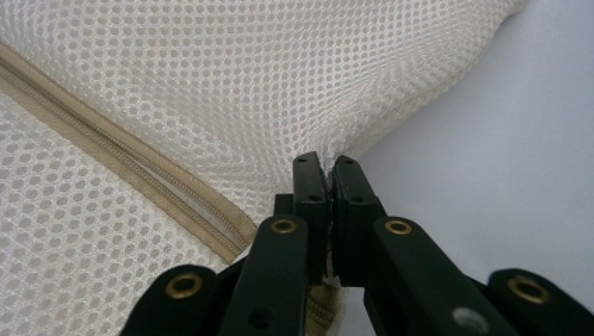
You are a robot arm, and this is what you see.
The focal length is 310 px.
In this image, the depth of point (359, 151) is roughly 0.139 meters.
Along the camera's viewing axis, point (390, 118) is 0.127 meters out.
Relative to the camera, point (282, 87) sits at a depth of 0.147 meters.
